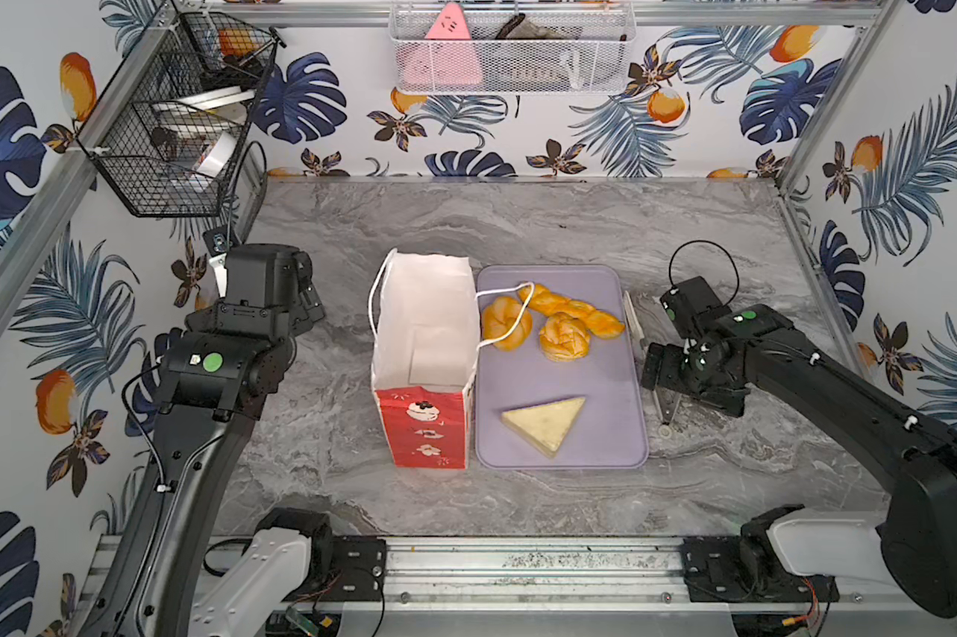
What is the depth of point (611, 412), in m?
0.90
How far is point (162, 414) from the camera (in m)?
0.44
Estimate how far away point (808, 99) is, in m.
1.10
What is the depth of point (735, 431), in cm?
88.5
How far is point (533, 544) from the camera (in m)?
0.79
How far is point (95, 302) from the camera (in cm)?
77.8
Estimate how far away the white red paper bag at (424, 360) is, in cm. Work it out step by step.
Endpoints: (424, 252), (424, 469)
Real size: about 32.6 cm
Size in the image = 469 - 252 = 217 px
Focal length: about 560 px
Depth = focal length * real size / size in the image = 560 * 32.6 / 217 = 84.1 cm
